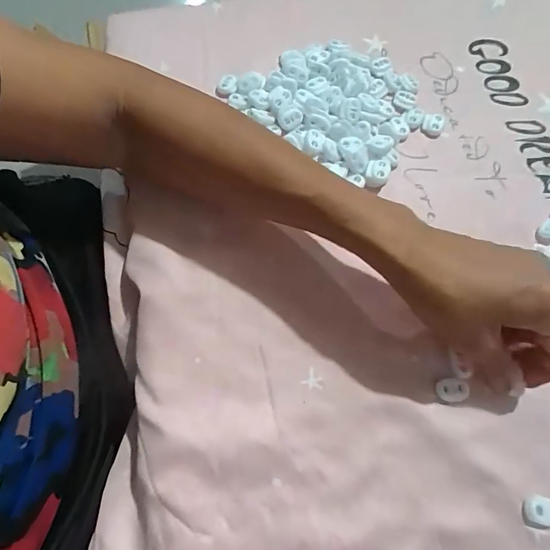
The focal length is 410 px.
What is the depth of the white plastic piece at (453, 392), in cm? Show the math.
Edge pixels: (435, 390), (470, 390)
True span ≈ 2.4 cm
Apparent span = 470 − 435 = 35 px
Distance from the camera = focal length × true span / apparent span = 410 × 2.4 / 35 = 28.1 cm
